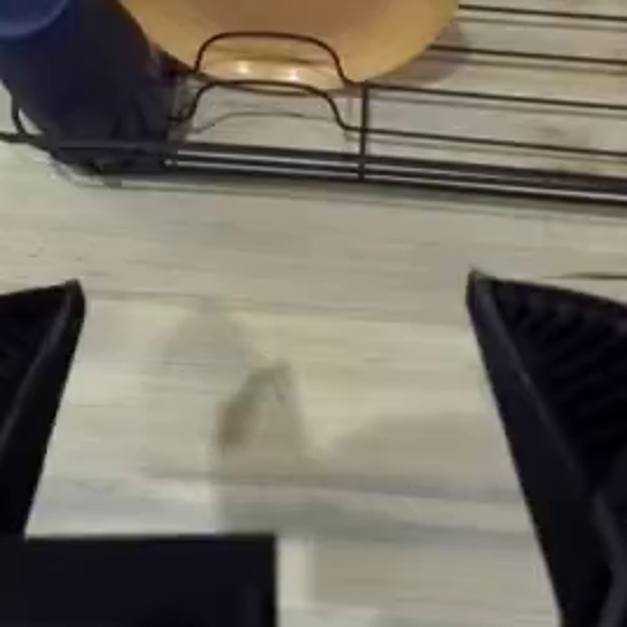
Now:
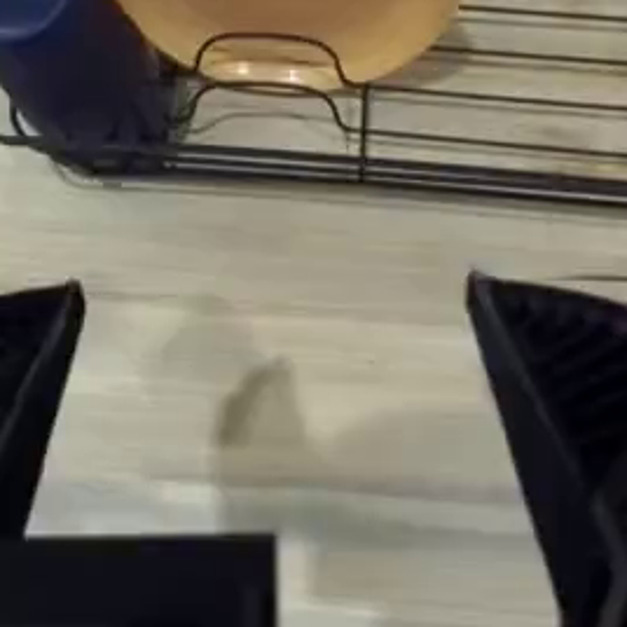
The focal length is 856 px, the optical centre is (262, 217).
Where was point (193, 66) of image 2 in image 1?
[193, 65]
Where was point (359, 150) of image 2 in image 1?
[359, 149]
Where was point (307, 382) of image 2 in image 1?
[309, 381]
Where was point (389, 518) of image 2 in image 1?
[389, 515]
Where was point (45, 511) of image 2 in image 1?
[45, 510]
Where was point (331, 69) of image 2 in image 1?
[331, 68]
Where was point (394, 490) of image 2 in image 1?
[394, 487]
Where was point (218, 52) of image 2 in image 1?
[219, 51]
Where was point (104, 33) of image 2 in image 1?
[105, 32]
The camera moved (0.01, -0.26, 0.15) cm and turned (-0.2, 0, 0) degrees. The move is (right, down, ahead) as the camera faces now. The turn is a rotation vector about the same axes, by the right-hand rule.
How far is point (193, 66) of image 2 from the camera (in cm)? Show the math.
In image 1: (193, 65)
Lens distortion: small
Corrected for the turn = (193, 65) rotated by (0.2, 0, 0) degrees = (193, 62)
Parallax in y = 62 - 66 = -4 px, too small to triangulate
Depth ~ 46.7 cm
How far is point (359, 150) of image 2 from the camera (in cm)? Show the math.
In image 1: (359, 149)
Lens distortion: small
Corrected for the turn = (359, 149) rotated by (0.2, 0, 0) degrees = (359, 146)
Parallax in y = 146 - 150 = -4 px, too small to triangulate
Depth ~ 48.2 cm
